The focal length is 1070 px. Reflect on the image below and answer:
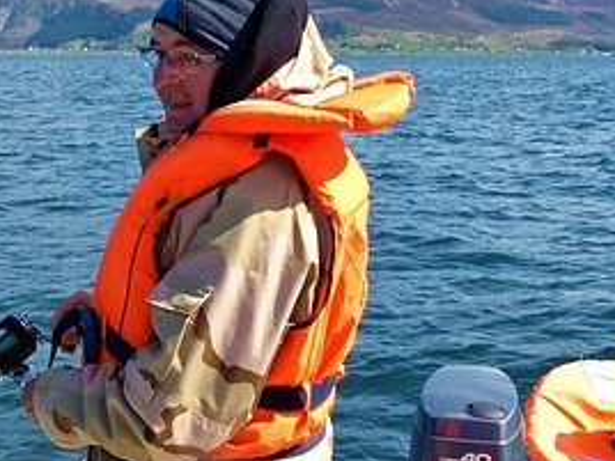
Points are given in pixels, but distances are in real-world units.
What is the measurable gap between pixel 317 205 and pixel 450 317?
34.4 feet

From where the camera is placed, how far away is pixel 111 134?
37743 mm

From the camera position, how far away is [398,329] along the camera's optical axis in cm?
1264

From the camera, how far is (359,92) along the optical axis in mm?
3209

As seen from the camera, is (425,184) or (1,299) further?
(425,184)

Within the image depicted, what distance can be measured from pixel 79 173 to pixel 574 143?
1819cm

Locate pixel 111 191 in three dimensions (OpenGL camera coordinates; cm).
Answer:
(-421, 83, -2274)

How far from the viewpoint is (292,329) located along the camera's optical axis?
3.03 metres

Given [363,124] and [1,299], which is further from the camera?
[1,299]

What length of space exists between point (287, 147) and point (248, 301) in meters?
0.44

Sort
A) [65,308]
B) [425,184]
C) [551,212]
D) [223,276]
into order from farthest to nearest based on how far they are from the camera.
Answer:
1. [425,184]
2. [551,212]
3. [65,308]
4. [223,276]

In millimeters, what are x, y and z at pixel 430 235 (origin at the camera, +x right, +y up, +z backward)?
(2055, -70, -18501)

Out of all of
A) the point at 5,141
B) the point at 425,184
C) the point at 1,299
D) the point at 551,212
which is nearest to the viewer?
the point at 1,299

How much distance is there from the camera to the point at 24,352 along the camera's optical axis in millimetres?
3767

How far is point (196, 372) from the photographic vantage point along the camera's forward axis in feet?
9.16

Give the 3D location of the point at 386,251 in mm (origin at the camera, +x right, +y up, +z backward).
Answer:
(1221, -317, -17058)

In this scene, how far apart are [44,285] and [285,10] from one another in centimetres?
1181

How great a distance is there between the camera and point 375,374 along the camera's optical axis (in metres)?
11.1

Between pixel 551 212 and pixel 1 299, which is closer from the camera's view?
pixel 1 299

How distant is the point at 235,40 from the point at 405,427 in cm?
733

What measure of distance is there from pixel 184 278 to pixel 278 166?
0.41m

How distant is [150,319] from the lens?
2959 millimetres

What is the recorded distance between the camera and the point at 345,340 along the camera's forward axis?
328 cm
